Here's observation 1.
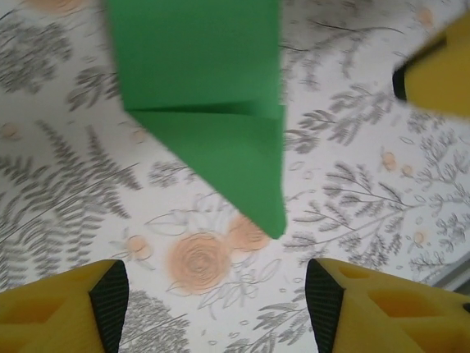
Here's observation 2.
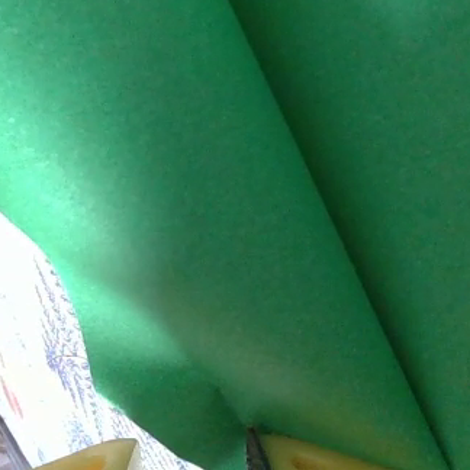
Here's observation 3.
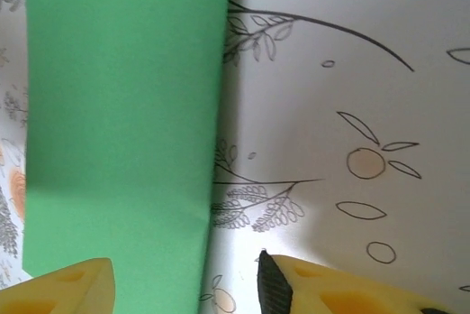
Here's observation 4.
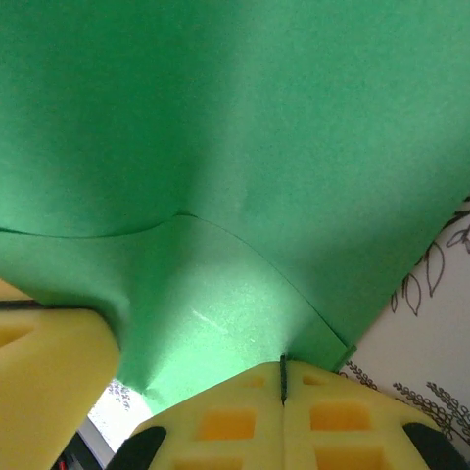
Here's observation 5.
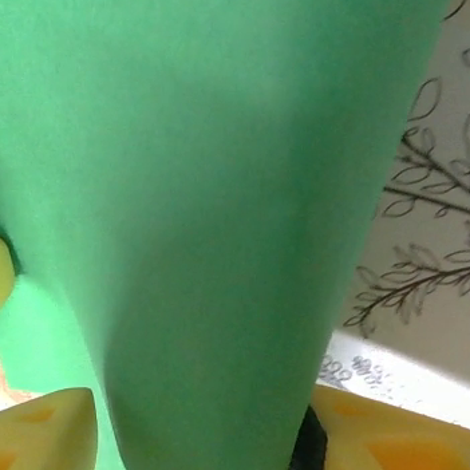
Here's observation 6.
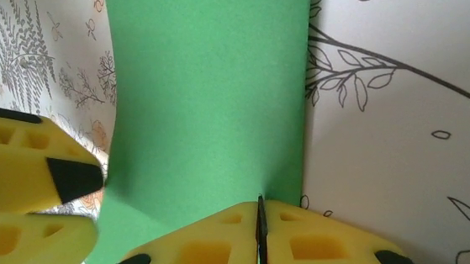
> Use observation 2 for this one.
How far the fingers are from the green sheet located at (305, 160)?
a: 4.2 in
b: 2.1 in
b
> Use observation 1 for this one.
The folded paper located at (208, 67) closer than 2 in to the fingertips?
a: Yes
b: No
b
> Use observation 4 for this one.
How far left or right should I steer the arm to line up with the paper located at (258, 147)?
left 0.2 in
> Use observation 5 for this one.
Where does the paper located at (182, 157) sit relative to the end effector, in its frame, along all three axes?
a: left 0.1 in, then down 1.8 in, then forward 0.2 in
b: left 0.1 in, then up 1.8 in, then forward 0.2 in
b
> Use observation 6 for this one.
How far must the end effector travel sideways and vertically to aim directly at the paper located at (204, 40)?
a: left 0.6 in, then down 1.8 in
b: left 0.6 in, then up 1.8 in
b
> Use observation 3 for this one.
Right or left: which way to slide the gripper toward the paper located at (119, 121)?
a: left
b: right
a
